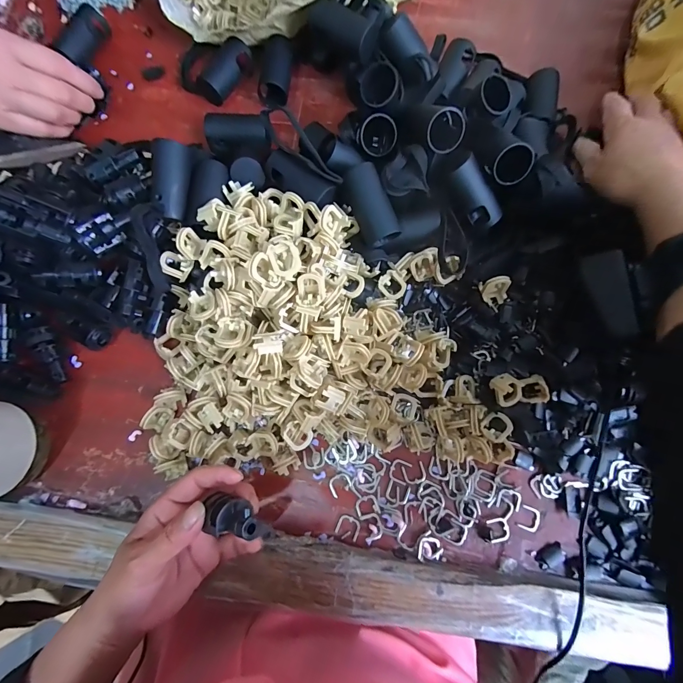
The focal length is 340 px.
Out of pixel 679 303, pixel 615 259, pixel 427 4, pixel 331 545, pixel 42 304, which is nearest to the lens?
pixel 679 303

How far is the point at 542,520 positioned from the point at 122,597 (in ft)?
1.04

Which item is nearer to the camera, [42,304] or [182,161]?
[182,161]

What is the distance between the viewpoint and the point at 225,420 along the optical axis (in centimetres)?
28.2

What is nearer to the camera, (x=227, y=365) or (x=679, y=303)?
(x=679, y=303)

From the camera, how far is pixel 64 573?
10.53 inches

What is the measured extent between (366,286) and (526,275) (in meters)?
0.15

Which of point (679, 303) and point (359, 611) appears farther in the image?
point (359, 611)

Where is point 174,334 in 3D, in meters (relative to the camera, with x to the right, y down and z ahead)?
(-0.152, -0.006, 0.307)

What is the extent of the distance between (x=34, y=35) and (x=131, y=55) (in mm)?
120

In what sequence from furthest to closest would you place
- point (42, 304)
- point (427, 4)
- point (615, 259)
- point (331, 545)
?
point (427, 4) > point (42, 304) > point (331, 545) > point (615, 259)

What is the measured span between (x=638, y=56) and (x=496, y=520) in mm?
460

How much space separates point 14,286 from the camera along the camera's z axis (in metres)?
0.29

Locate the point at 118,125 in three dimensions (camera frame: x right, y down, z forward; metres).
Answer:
(-0.241, -0.233, 0.364)

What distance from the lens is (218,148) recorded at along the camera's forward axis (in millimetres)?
336

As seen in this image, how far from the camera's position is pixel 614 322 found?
0.786ft

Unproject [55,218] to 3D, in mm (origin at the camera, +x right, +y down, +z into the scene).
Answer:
(-242, -104, 285)

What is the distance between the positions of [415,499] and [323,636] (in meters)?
0.15

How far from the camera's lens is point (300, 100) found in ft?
1.20

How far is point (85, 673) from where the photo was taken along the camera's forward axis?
8.55 inches

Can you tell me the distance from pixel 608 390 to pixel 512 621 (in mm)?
196

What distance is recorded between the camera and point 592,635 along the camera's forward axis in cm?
25.2

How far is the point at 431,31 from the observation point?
38.2 centimetres
